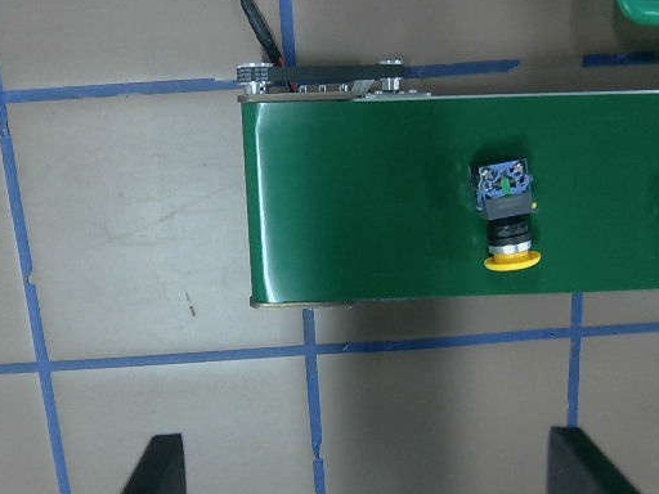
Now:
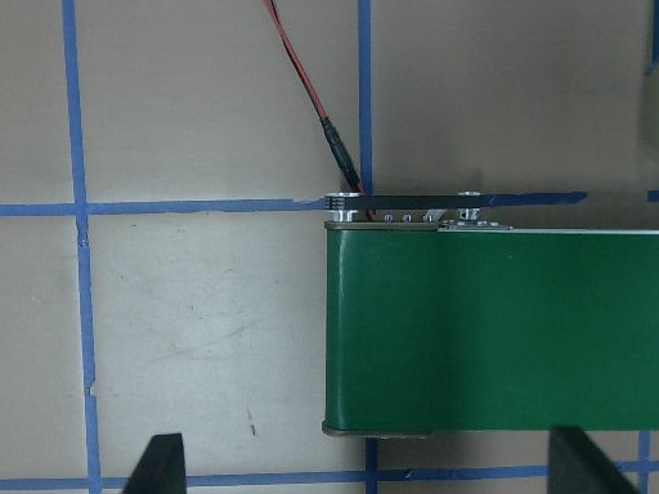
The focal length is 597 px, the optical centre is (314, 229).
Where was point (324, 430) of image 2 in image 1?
[252, 304]
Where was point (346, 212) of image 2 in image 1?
[259, 84]
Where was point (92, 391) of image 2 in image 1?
[30, 280]
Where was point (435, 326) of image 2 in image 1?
[355, 197]
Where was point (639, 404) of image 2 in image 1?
[559, 268]
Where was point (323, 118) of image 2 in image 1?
out of view
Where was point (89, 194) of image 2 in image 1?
[4, 82]
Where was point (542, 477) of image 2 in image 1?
[476, 346]
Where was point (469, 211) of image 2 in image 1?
[390, 81]
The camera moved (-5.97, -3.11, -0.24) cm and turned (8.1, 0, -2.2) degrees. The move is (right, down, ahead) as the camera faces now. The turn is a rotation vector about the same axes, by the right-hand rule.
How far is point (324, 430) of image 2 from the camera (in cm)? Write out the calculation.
In image 1: (252, 304)
Lens distortion: small
Without the rotation = (252, 304) rotated by (-8.1, 0, 2.2) degrees = (246, 389)
Shift in x = 246 − 324 = -78 px
Pixels from centre = 246 − 314 = -68 px
Depth = (focal length × move right − pixels from centre × move ahead) ÷ shift = (597 × (-5.97) − (-68) × (-0.24)) ÷ (-78) = (-3564.09 − 16.32) ÷ (-78) = -3580.41 ÷ (-78) = 45.9 cm
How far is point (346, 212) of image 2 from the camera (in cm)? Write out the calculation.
In image 1: (259, 84)
Lens distortion: small
Without the rotation = (259, 84) rotated by (-8.1, 0, 2.2) degrees = (264, 169)
Shift in x = 264 − 346 = -82 px
Pixels from centre = 264 − 314 = -50 px
Depth = (focal length × move right − pixels from centre × move ahead) ÷ shift = (597 × (-5.97) − (-50) × (-0.24)) ÷ (-82) = (-3564.09 − 12) ÷ (-82) = -3576.09 ÷ (-82) = 43.6 cm
